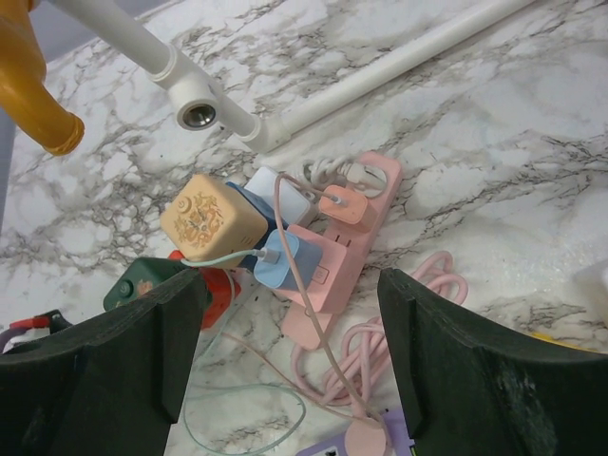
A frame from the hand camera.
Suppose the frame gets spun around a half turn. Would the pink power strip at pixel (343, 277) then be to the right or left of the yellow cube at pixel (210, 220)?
left

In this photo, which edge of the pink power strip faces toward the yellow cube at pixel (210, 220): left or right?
left

